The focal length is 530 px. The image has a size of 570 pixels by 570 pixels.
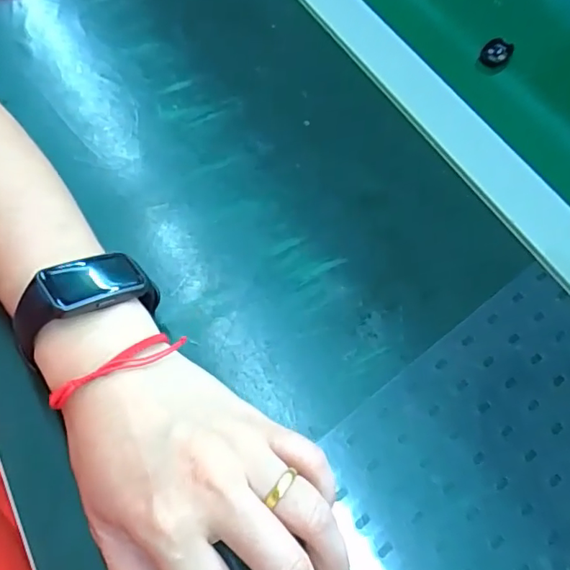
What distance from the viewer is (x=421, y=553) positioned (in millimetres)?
239

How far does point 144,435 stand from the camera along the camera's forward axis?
20.3 cm

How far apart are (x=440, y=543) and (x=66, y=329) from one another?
0.19 meters

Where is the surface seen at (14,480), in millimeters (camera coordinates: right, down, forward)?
(-127, 91, 249)

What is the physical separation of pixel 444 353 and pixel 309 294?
0.08 m

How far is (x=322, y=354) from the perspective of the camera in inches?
11.01

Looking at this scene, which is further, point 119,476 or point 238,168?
point 238,168

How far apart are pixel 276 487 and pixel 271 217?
0.539 ft

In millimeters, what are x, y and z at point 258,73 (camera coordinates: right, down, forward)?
(-19, -149, 375)

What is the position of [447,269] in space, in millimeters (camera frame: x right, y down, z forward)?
(94, -9, 308)

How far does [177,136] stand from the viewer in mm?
349

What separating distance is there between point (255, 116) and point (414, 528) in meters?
0.27

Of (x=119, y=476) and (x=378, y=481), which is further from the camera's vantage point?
(x=378, y=481)

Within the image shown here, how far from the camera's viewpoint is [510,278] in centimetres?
30.4

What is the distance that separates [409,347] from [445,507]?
7.9 cm

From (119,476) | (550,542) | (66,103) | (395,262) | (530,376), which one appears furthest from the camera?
(66,103)

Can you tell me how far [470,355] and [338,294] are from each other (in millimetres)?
77

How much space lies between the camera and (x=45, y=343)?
225mm

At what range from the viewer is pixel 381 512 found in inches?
9.66

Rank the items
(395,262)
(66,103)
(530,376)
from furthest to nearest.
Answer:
(66,103) → (395,262) → (530,376)

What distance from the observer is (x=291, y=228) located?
31.7 cm

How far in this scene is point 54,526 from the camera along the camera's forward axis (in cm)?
23.6

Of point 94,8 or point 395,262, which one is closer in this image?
point 395,262
